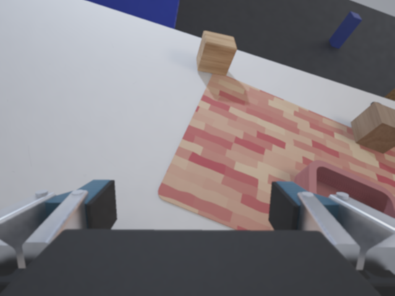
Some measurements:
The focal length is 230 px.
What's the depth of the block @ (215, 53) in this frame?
28.4 cm
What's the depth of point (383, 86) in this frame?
224.0 cm
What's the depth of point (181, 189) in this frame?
20.0 cm
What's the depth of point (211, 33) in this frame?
28.7 cm
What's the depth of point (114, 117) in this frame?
22.8 cm
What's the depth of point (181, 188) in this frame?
20.1 cm
